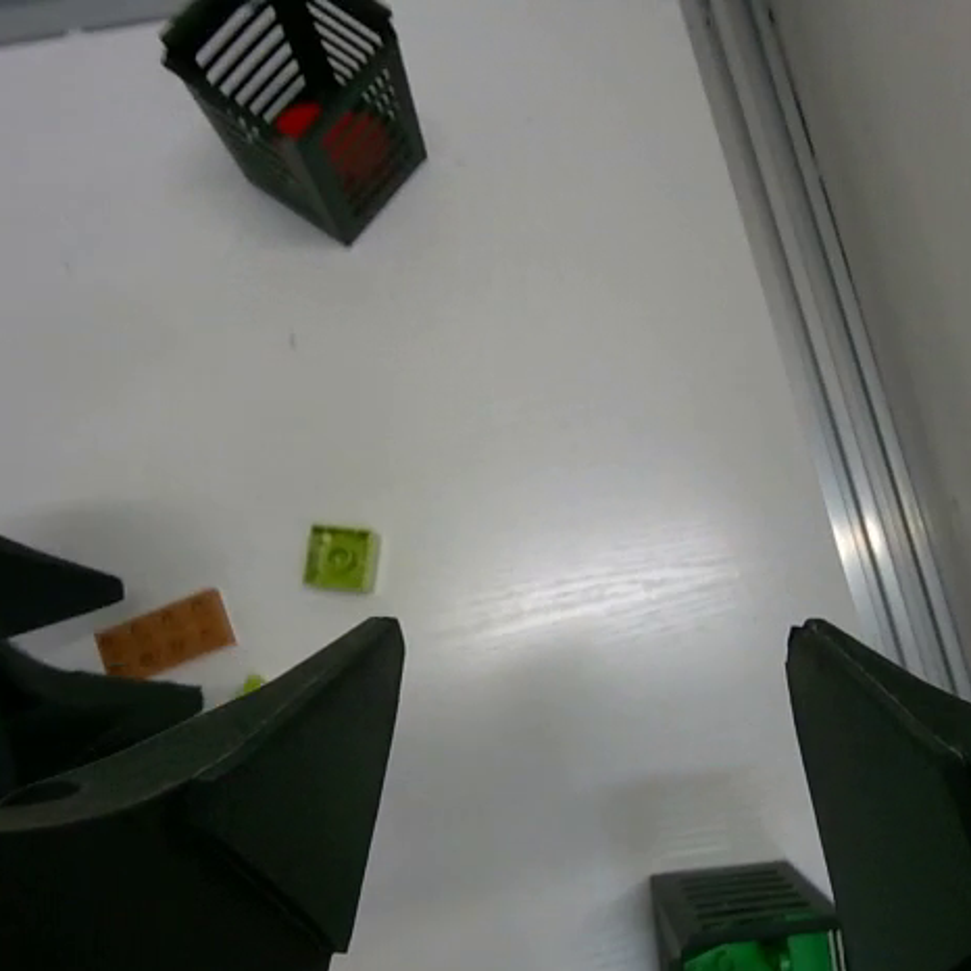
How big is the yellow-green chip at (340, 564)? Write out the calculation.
Actual size ≈ 3.3 cm
Endpoints: (338, 590), (345, 528)
Apparent size = √((345 - 338)² + (590 - 528)²) = 62 px
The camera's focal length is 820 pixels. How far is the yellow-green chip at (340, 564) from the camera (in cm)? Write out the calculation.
Distance from the camera = focal length · actual size / apparent size = 820 · 3.3 / 62 = 43.6 cm
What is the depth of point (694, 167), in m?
0.492
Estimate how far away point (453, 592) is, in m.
0.444
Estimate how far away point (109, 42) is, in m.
0.483
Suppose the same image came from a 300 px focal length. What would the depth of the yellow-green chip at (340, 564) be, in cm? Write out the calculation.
Distance from the camera = focal length · actual size / apparent size = 300 · 3.3 / 62 = 16.0 cm
